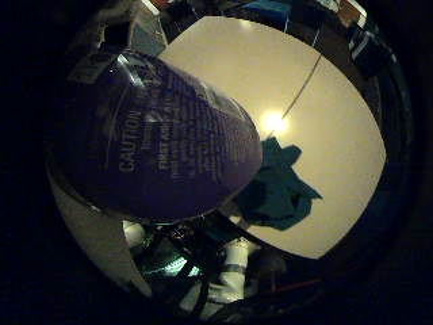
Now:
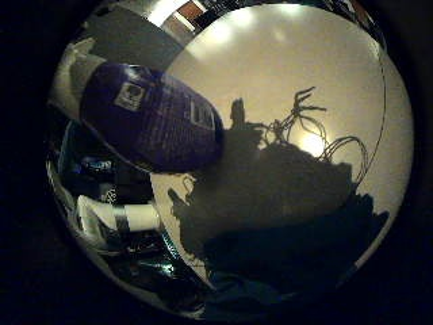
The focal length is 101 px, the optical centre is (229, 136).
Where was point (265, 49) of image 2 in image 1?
[237, 79]
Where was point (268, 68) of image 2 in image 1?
[238, 92]
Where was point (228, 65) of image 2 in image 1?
[217, 86]
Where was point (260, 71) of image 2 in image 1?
[235, 93]
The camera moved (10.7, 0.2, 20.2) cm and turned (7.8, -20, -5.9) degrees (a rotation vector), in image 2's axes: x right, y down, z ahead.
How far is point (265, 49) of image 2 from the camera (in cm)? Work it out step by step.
Match in image 1: (237, 79)
Lens distortion: too large to triangulate
Depth by eye ≈ 13.8 cm
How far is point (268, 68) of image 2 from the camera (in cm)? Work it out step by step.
Match in image 1: (238, 92)
Lens distortion: too large to triangulate
Depth by eye ≈ 12.6 cm
